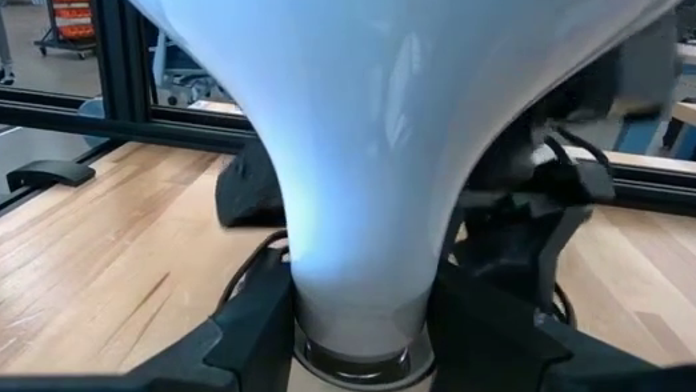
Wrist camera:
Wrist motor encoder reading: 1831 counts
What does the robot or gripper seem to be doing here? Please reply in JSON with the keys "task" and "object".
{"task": "holding or handling an object between the gripper fingers", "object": "glossy white bulb-shaped object"}
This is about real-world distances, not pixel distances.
For the log: distance between pixel (14,364) and pixel (330,300)?
0.166 m.
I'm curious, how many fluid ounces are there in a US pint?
There are 16 US fluid ounces in a US pint.
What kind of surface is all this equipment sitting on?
It's sitting on a light-coloured wooden surface with visible grain.
Q: distance between the bulb at (362,131) and pixel (142,339)?
0.176 m.
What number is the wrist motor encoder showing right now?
The wrist motor encoder reads 1831 counts.
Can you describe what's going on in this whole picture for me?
A glossy white object shaped like a light bulb fills the middle of the view, with its narrow end down between black gripper fingers. Behind it are black equipment and cords on a light wooden surface. Dark metal framing and part of a room with a grey floor can be seen farther back.
Give an estimate of the distance between pixel (152,215) and pixel (310,320).
0.240 m.
